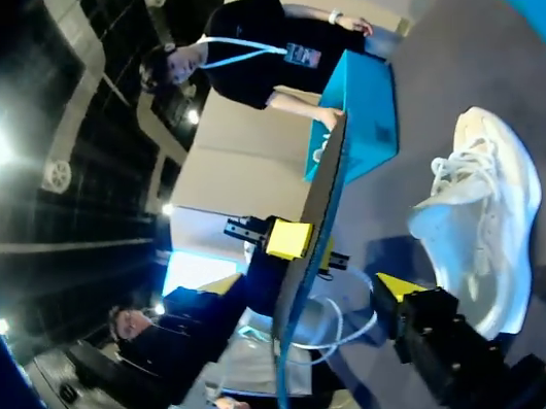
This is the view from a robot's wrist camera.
Prompt: which is nearer, the point at (383, 231) or the point at (193, 192)
Response: the point at (383, 231)

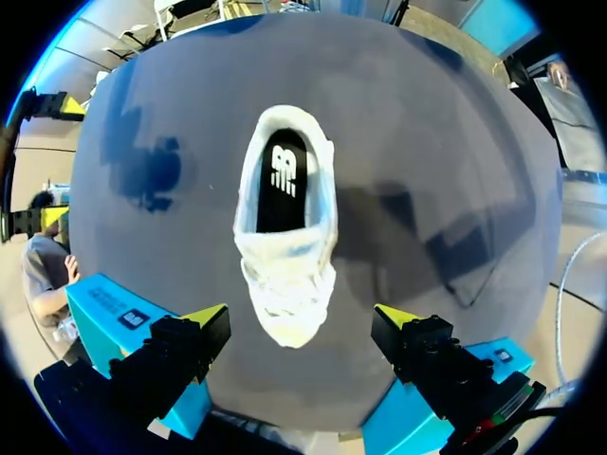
Prompt: which is nearer, the point at (149, 181) or the point at (312, 214)
Response: the point at (312, 214)

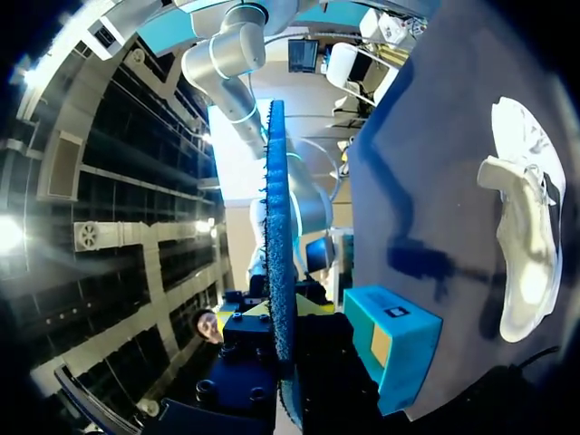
Prompt: which is nearer, the point at (165, 302) or the point at (355, 91)
Response: the point at (355, 91)

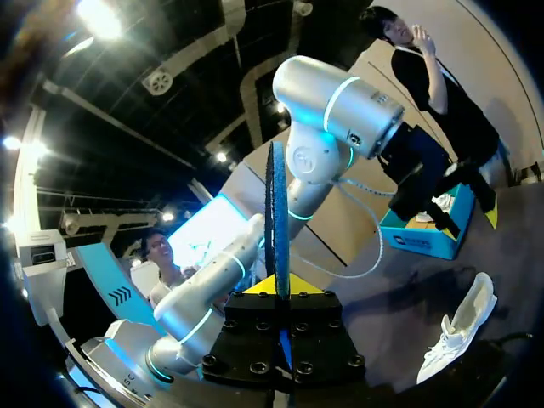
Prompt: which is nearer, the point at (350, 306) or the point at (316, 244)
Response: the point at (350, 306)

